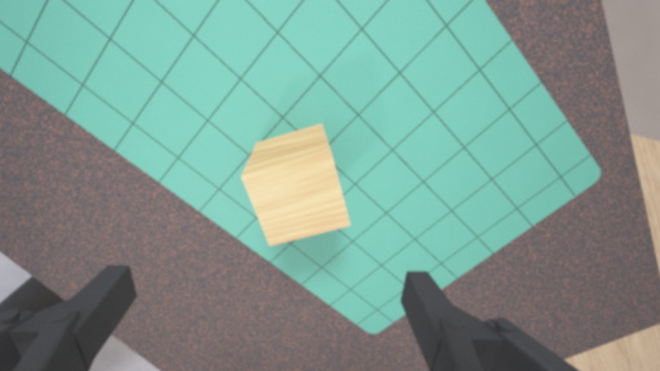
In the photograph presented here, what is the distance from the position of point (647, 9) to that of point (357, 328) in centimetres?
63.0

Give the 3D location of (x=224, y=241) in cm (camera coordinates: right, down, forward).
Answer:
(-10.7, 5.6, 29.6)

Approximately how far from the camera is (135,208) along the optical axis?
10.76 inches

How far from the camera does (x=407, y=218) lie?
1.000 ft

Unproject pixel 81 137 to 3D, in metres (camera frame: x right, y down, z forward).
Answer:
(-0.212, -0.040, 0.244)

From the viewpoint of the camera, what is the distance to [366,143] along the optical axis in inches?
10.65

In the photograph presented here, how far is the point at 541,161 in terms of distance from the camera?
29.4 centimetres

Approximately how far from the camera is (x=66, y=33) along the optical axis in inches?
8.41

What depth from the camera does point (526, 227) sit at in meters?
0.322

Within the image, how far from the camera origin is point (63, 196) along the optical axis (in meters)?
0.262

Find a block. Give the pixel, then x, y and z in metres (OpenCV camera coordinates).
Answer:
(296, 186), at (-0.023, 0.001, 0.196)

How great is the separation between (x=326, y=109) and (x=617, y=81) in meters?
0.233

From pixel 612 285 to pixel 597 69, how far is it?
0.243m

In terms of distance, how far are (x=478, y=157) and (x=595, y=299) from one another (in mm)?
242

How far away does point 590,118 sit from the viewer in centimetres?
28.3
